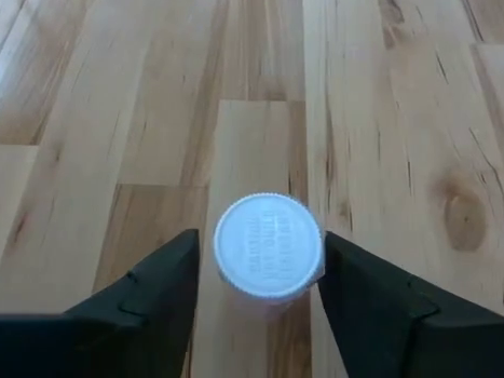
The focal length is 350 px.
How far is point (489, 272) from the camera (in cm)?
13.5
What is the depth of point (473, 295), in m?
0.131
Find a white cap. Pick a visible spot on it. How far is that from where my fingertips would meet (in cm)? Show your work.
Where the fingertips would meet: at (263, 247), depth ≈ 11.0 cm
White cap: at (268, 246), depth ≈ 8.3 cm
Ahead = object depth − fingertip depth = 8.3 − 11.0 = -2.7 cm
Right of the fingertips ≈ -0.1 cm
Down from the fingertips ≈ -0.5 cm
Straight-line distance = √(ahead² + right² + down²) = √((-2.7)² + (-0.1)² + (-0.5)²) = 2.7 cm
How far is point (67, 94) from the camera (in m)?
0.185
